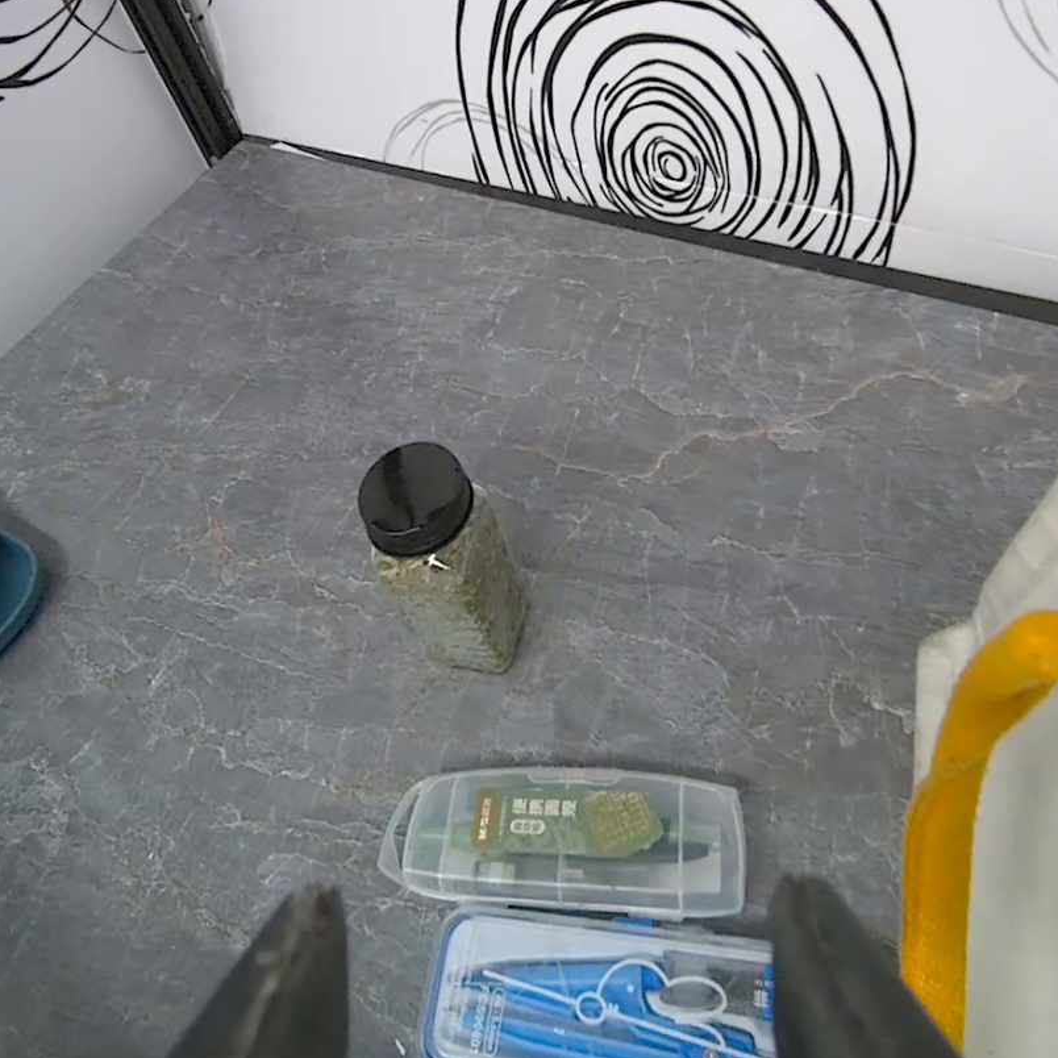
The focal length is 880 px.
Test: the spice jar at <449, 574> width greater than 10 centimetres?
no

Tell me how far into the scene the blue-rimmed case at <599, 1019> sits, measured from the camera. (Unit: cm) Round it. Don't use digits.
thirty centimetres

What's the range from the camera to the spice jar at <449, 574>? (Unit: cm) Round it. Don't use digits.
thirty-four centimetres

